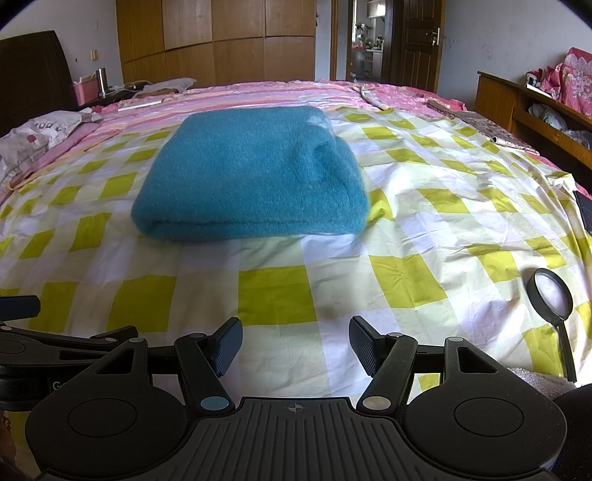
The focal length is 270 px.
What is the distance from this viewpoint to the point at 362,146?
0.419 m

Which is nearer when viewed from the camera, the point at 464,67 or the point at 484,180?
the point at 484,180

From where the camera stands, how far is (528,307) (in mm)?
177

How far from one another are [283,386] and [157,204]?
17.6 centimetres

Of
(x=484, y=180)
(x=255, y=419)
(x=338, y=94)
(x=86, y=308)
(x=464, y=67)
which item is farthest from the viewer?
(x=464, y=67)

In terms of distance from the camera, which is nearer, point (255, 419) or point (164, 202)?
point (255, 419)

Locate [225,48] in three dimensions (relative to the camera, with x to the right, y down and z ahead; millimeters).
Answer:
(-566, -1650, 1695)

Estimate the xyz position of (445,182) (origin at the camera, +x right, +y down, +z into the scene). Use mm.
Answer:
(209, -103, 339)

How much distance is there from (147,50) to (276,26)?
1084 mm

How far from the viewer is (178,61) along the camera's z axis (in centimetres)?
168.7

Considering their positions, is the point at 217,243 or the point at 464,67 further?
the point at 464,67

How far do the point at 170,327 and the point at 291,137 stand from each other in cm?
20.7

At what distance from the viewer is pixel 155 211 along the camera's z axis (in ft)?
0.698

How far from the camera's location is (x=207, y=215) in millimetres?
220

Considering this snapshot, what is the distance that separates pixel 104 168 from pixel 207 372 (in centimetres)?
48.6

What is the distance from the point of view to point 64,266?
219 mm

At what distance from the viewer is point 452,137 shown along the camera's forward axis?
0.491 m

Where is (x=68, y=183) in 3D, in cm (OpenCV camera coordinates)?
(-40.6, -12.9, 35.5)

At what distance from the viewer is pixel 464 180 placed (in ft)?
1.155

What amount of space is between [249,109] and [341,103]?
0.474m

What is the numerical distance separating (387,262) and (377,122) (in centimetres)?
40.6

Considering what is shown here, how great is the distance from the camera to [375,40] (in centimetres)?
406.4

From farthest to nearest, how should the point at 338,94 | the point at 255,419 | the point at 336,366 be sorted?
the point at 338,94 → the point at 336,366 → the point at 255,419
